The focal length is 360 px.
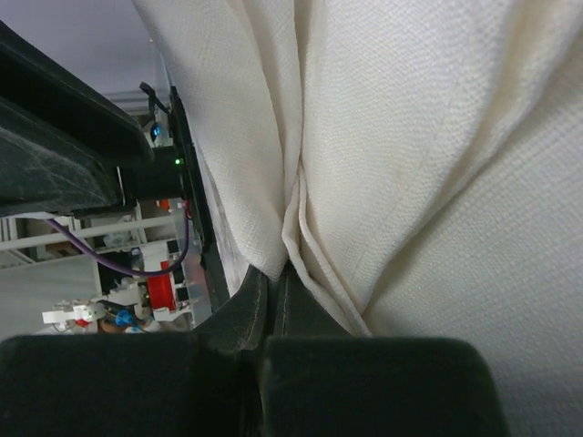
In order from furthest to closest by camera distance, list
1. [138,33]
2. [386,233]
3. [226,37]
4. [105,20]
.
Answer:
[138,33] > [105,20] > [226,37] > [386,233]

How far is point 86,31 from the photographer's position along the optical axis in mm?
541

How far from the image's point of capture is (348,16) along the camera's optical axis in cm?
9.1

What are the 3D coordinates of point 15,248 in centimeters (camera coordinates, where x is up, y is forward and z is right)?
(-19.4, 240.5, -189.9)

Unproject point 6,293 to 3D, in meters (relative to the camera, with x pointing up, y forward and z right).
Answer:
(-0.523, 2.525, -2.053)

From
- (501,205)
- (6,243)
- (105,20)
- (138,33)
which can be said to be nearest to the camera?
(501,205)

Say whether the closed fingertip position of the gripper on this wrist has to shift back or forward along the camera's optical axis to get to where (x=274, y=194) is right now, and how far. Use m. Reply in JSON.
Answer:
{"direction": "back", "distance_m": 0.024}

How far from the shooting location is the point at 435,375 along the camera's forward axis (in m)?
0.031

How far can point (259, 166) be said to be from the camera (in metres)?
0.120

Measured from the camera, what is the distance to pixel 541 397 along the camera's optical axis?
62 mm

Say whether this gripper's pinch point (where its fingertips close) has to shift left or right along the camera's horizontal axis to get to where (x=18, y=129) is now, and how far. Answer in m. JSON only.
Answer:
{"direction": "left", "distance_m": 0.055}

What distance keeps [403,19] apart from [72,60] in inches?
26.73

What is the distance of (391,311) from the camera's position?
3.80 inches

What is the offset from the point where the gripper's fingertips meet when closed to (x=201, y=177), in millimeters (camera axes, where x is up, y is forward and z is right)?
(65, 230, -92)

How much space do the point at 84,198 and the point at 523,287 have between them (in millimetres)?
99

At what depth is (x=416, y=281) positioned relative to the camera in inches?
3.37

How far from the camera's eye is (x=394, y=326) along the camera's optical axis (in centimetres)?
9.6

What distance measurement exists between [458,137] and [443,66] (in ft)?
0.046

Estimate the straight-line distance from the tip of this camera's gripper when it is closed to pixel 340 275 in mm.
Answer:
45

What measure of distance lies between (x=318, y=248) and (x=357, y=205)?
0.082 ft

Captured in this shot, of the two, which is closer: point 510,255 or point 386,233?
point 510,255

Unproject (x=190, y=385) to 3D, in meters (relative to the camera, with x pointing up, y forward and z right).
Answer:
(-0.017, 0.036, -0.010)

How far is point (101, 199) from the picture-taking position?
0.295ft

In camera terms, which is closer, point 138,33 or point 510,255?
point 510,255

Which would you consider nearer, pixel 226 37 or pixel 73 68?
pixel 226 37

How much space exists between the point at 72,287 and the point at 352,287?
3.064m
